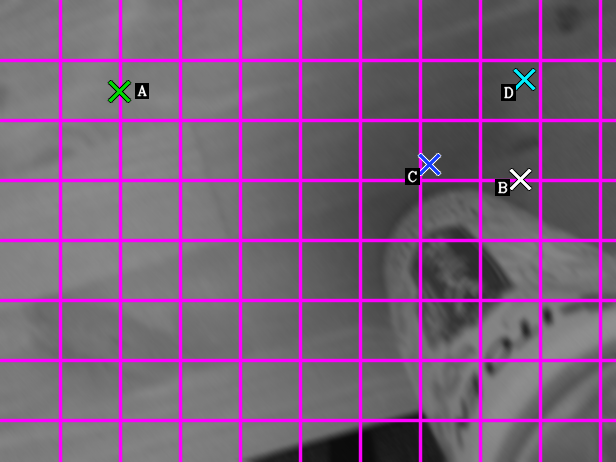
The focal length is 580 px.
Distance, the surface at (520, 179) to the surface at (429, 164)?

1.3 inches

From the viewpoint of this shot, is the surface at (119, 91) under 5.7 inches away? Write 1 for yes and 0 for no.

0

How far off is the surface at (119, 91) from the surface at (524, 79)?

5.7 inches

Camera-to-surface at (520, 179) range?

8.5 inches

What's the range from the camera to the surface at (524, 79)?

8.3 inches

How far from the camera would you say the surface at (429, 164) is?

8.5 inches

